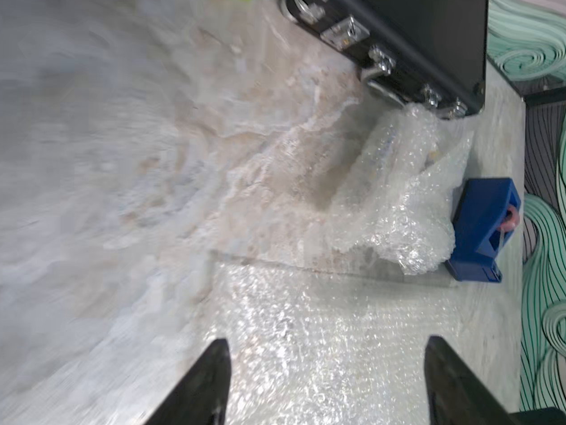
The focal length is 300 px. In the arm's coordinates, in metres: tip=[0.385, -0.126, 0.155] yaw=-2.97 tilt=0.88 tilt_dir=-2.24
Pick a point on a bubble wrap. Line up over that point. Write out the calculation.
Bubble wrap: pixel (394, 193)
Where the gripper would land: (178, 264)
Error right in the picture ~ 0.157 m
Error up in the picture ~ 0.046 m
Picture right, in the arm's axes = (cos(yaw), sin(yaw)) = (cos(-2.97), sin(-2.97)) = (-0.985, -0.171)
Picture up, in the arm's axes = (-sin(yaw), cos(yaw)) = (0.171, -0.985)
Move = error right * picture right + error up * picture up = 0.157 * (-0.985, -0.171) + 0.046 * (0.171, -0.985) = (-0.147, -0.072) m
Target = tip + move = (0.385, -0.126) + (-0.147, -0.072) = (0.238, -0.198) m
Length of the move = sqrt((-0.147)**2 + (-0.072)**2) = 0.164 m
Lined up already (within 0.02 m)? 0.164 >= 0.02, so no
